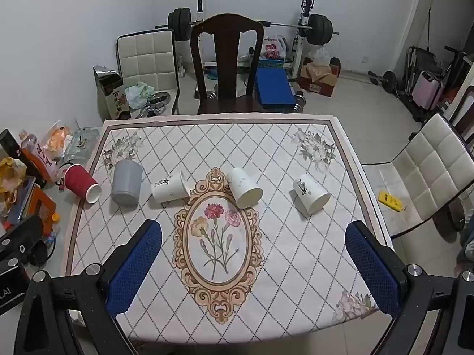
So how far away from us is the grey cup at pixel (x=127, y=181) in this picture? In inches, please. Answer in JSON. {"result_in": 19.7}
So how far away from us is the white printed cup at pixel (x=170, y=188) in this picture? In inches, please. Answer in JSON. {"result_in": 20.4}
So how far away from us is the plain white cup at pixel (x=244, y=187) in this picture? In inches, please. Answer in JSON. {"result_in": 20.8}
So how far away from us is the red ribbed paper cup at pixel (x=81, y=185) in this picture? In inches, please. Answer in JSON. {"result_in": 18.9}
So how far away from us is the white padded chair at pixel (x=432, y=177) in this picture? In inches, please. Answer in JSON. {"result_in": 32.7}
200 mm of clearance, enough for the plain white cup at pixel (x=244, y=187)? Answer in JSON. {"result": true}
